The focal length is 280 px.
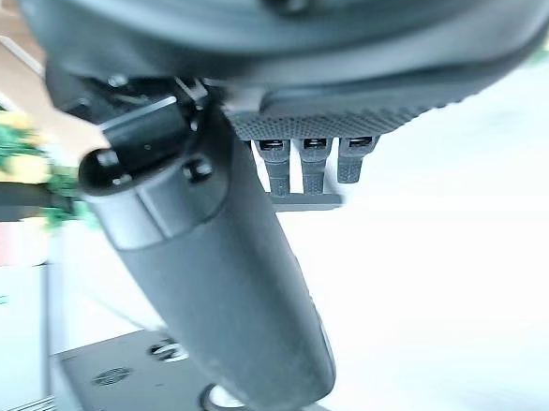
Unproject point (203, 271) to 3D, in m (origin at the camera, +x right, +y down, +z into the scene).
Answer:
(-0.014, 0.013, 0.054)

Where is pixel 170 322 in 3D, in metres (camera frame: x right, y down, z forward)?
(-0.022, 0.025, 0.060)

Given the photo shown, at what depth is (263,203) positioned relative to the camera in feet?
0.205

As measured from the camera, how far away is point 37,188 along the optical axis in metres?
0.283

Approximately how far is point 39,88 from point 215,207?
14.82 inches

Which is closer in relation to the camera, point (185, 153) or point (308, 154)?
point (185, 153)

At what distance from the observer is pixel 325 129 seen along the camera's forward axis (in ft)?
0.284

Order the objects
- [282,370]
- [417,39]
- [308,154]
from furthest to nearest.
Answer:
[308,154] → [282,370] → [417,39]

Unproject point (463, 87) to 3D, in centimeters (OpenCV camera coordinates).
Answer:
(3.6, -2.3, 5.4)

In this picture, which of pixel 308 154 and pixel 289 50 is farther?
pixel 308 154

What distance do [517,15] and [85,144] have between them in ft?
1.225

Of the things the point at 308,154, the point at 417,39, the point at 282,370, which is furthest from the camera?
the point at 308,154

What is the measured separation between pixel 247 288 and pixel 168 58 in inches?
1.73

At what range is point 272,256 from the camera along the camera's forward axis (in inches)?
2.41

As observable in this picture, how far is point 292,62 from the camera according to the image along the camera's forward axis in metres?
0.048

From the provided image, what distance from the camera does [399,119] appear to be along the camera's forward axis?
7.7 centimetres

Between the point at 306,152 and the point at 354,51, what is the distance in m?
0.096

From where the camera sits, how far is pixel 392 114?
72 mm

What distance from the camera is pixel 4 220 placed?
26.9 centimetres

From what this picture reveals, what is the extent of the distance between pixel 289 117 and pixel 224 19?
3.5 centimetres

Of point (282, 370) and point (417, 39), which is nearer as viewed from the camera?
point (417, 39)

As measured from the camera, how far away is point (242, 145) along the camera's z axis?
63mm
